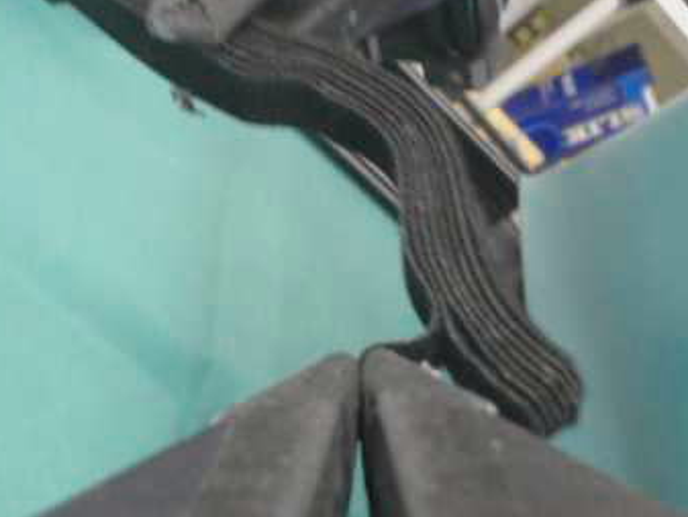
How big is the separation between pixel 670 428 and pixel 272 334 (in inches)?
9.12

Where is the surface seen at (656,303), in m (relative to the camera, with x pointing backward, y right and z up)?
(-0.756, 0.178, -0.026)

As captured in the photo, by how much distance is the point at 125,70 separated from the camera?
0.61m

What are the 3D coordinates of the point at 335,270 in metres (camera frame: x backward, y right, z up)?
(-0.662, -0.004, -0.006)

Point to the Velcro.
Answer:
(468, 256)

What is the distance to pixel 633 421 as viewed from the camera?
70.4 centimetres

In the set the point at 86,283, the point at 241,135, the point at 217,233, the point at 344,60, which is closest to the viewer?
the point at 344,60

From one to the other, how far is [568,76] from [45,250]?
2208 millimetres

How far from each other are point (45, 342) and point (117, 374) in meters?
0.03

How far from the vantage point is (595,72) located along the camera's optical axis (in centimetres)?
255.4

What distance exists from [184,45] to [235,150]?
1.563 feet

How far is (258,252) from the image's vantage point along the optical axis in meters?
0.61

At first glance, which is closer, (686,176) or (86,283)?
(86,283)

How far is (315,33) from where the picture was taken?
192 millimetres

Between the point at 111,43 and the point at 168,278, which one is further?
the point at 111,43

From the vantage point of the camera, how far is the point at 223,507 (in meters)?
0.09

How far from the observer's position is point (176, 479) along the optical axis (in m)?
0.10

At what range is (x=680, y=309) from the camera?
738 millimetres
